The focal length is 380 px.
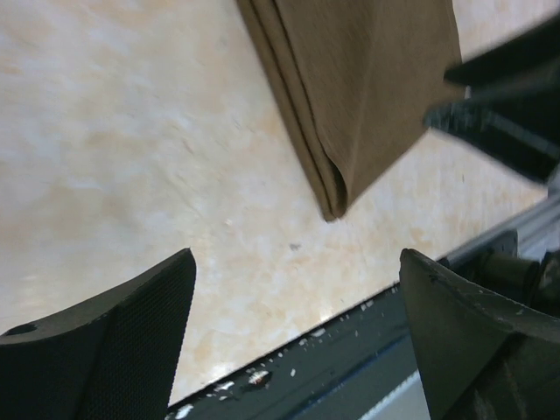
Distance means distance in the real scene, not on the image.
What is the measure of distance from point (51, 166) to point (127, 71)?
2.60 inches

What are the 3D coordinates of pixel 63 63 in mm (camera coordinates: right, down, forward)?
(-110, -75, 197)

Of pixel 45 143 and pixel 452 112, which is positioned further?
pixel 452 112

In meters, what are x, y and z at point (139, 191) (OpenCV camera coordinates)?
(-0.083, -0.011, 0.227)

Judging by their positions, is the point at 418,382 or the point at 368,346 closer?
the point at 368,346

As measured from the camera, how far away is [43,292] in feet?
0.67

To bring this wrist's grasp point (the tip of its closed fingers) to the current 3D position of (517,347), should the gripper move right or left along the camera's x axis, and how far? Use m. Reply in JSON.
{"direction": "right", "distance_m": 0.037}

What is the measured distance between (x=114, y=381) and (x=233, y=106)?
0.664ft

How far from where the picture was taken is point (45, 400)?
0.06 meters

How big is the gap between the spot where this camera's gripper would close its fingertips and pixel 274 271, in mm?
149

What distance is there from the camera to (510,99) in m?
0.20

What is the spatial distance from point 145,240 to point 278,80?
0.14m

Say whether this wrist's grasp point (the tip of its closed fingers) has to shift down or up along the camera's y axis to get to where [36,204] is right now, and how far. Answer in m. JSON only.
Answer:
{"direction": "up", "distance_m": 0.022}

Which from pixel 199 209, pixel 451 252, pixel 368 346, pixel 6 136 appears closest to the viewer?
pixel 6 136

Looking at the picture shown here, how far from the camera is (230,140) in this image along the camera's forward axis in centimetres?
25.8

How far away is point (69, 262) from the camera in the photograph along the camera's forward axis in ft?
0.69

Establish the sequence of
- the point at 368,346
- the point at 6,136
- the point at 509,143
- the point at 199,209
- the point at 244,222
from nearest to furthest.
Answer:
the point at 6,136 < the point at 509,143 < the point at 199,209 < the point at 244,222 < the point at 368,346

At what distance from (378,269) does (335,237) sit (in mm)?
74

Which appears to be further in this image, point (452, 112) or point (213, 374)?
point (213, 374)

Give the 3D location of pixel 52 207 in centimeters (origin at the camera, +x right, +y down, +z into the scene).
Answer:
(-11.9, -0.1, 20.2)

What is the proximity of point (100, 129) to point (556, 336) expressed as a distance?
218 mm

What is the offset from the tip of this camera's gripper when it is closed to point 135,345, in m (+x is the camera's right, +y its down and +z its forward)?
(-0.043, 0.014, -0.054)

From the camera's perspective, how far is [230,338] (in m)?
0.28

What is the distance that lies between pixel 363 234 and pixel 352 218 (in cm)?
2.4

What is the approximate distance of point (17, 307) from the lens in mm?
199

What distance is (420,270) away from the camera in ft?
0.40

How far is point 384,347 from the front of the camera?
390 millimetres
